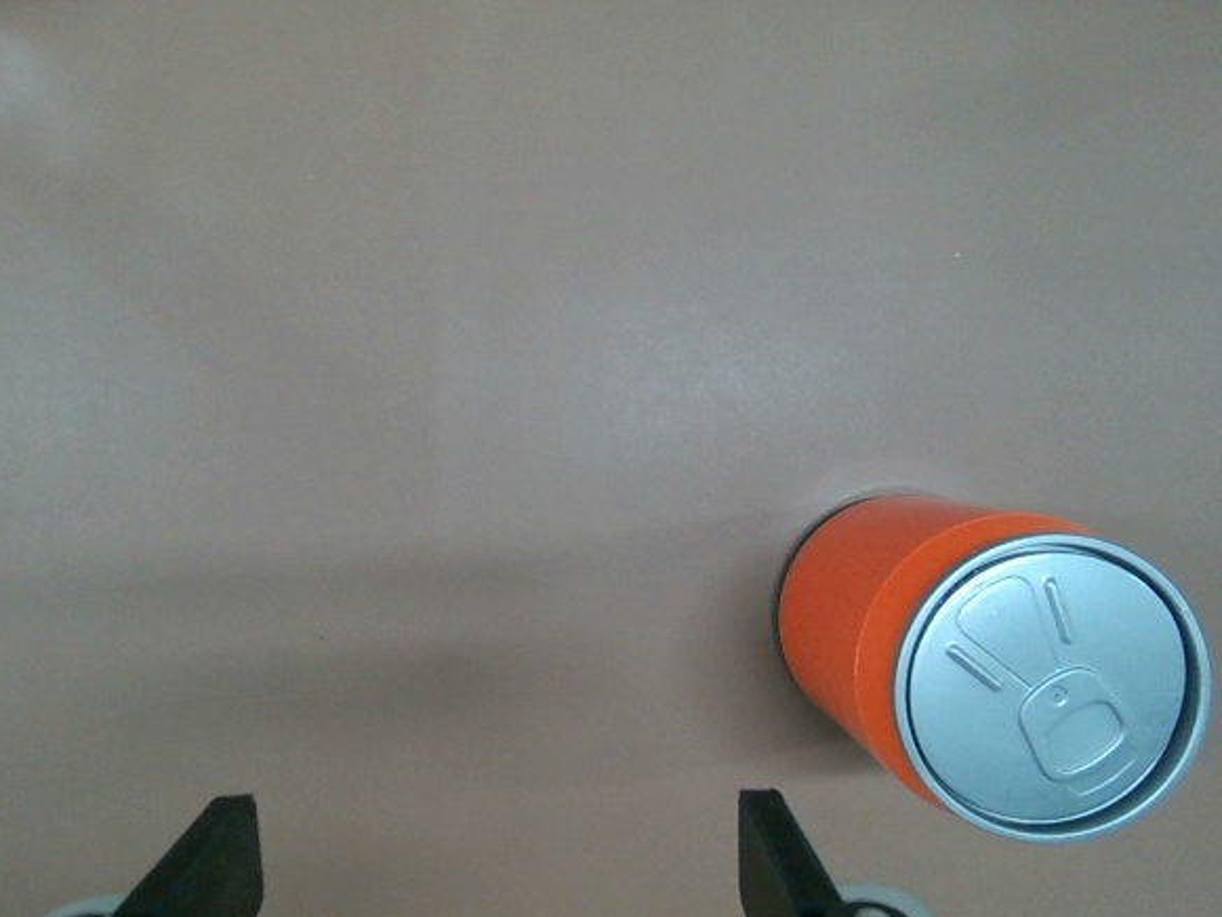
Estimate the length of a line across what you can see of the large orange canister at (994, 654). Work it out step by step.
Actual size ≈ 16.6 cm
Edges: (924, 795), (1061, 521)
Size in the image = √((1061 − 924)² + (795 − 521)²) = 306 px
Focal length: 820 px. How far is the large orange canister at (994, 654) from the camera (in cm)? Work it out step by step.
Depth = focal length × actual size ÷ size in the image = 820 × 16.6 ÷ 306 = 44.5 cm
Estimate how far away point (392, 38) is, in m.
0.587
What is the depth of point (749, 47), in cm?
58.4
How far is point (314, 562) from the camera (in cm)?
62.6
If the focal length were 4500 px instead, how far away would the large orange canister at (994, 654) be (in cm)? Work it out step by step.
Depth = focal length × actual size ÷ size in the image = 4500 × 16.6 ÷ 306 = 244.1 cm
